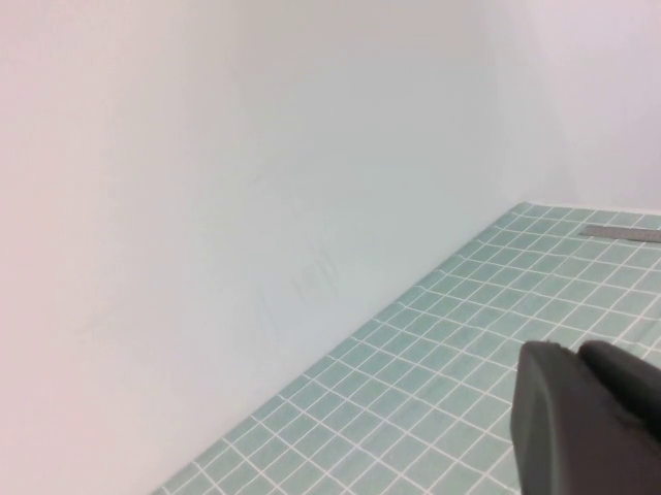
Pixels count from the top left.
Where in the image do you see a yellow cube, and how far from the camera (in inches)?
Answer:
can't see any yellow cube
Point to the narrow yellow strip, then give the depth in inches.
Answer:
no narrow yellow strip in this image
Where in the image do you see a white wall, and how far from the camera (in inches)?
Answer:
(206, 205), 30.0 inches
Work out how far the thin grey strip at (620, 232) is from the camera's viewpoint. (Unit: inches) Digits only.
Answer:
36.3
